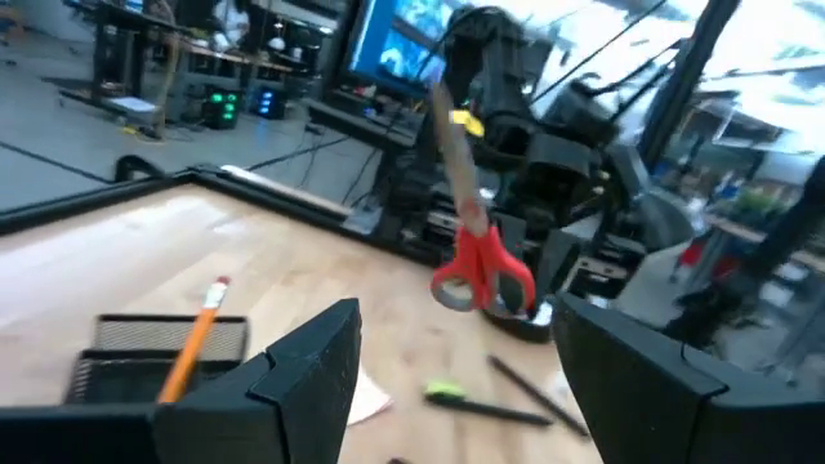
In the wrist camera view, aligning the jaws with the orange pencil at (x=175, y=382) takes a move of 13 cm to the left and 9 cm down.
Looking down the gripper's axis, the fingertips are behind the red-handled scissors at (x=465, y=285) by 16 cm.
Laterally, the red-handled scissors at (x=465, y=285) lies away from the gripper tips by 2 cm to the right.
